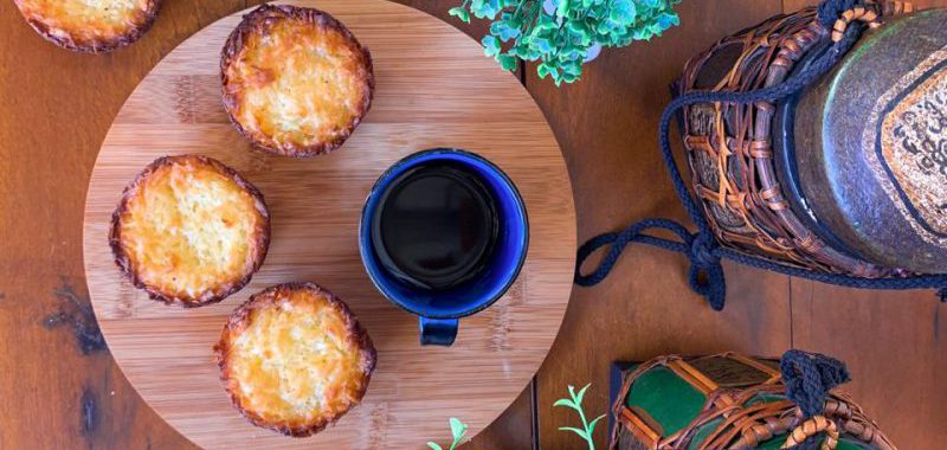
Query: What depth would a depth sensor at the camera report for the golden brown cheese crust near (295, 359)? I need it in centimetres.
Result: About 59.2 cm.
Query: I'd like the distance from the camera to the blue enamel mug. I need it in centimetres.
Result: About 58.7 cm.
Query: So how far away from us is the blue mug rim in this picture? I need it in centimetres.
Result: About 56.4 cm.
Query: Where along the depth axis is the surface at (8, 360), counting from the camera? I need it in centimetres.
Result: About 65.4 cm.
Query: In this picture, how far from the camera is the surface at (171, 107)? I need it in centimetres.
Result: About 61.2 cm.
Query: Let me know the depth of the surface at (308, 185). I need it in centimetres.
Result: About 62.4 cm.
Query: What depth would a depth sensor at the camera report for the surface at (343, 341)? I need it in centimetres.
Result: About 59.7 cm.
